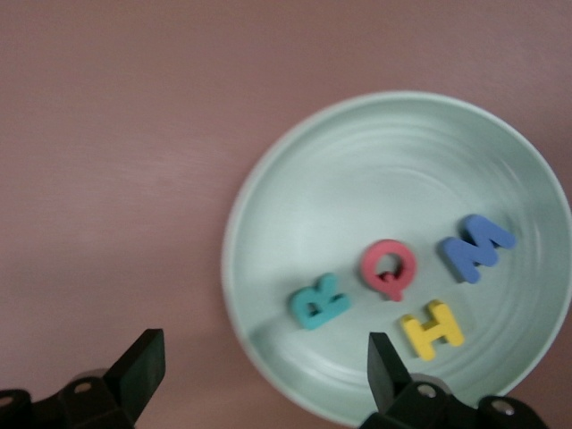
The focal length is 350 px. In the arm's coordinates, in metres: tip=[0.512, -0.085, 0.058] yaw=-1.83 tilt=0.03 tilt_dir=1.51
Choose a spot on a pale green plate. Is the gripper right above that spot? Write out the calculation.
Pale green plate: pixel (396, 165)
Where the gripper would land: (275, 306)
Error right in the image ≈ 0.076 m
Error up in the image ≈ 0.087 m
Image right, in the arm's axes = (cos(yaw), sin(yaw)) = (cos(-1.83), sin(-1.83)) = (-0.256, -0.967)
Image up, in the arm's axes = (-sin(yaw), cos(yaw)) = (0.967, -0.256)
Move = error right × image right + error up × image up = 0.076 × (-0.256, -0.967) + 0.087 × (0.967, -0.256) = (0.065, -0.096) m
New position = tip + move = (0.512, -0.085) + (0.065, -0.096) = (0.577, -0.181) m
Length of the move = √(0.065² + (-0.096)²) = 0.116 m
Lined up (within 0.02 m)? 0.116 ≥ 0.02, so no
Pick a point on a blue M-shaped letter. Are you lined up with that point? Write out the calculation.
Blue M-shaped letter: pixel (466, 255)
Where the gripper would land: (275, 306)
Error right in the image ≈ 0.118 m
Error up in the image ≈ 0.032 m
Image right, in the arm's axes = (cos(yaw), sin(yaw)) = (cos(-1.83), sin(-1.83)) = (-0.256, -0.967)
Image up, in the arm's axes = (-sin(yaw), cos(yaw)) = (0.967, -0.256)
Move = error right × image right + error up × image up = 0.118 × (-0.256, -0.967) + 0.032 × (0.967, -0.256) = (0.001, -0.122) m
New position = tip + move = (0.512, -0.085) + (0.001, -0.122) = (0.513, -0.207) m
Length of the move = √(0.001² + (-0.122)²) = 0.122 m
Lined up (within 0.02 m)? 0.122 ≥ 0.02, so no
